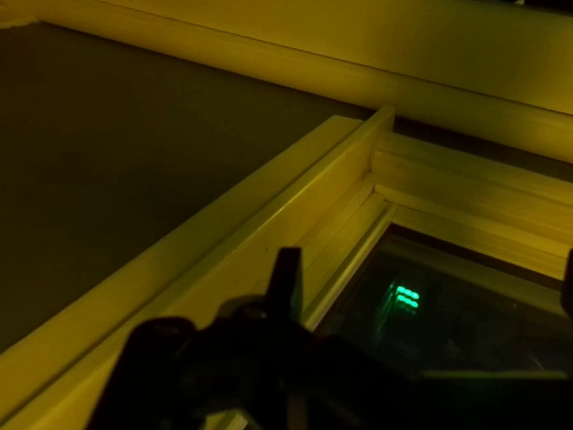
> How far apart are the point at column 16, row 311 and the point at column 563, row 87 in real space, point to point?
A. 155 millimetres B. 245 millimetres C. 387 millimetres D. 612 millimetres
D. 612 millimetres
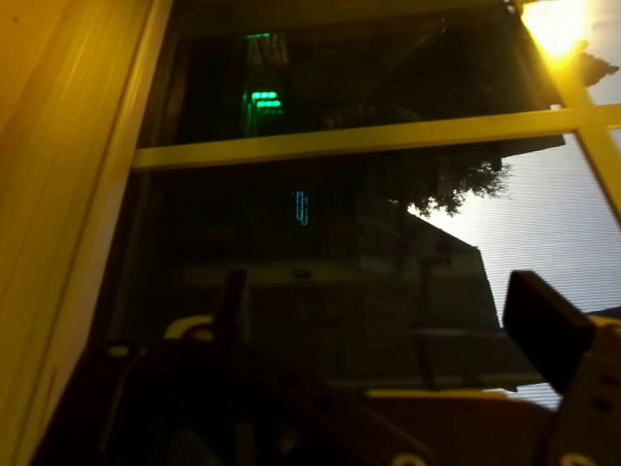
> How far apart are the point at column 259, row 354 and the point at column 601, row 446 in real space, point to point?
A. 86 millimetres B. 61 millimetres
B. 61 millimetres
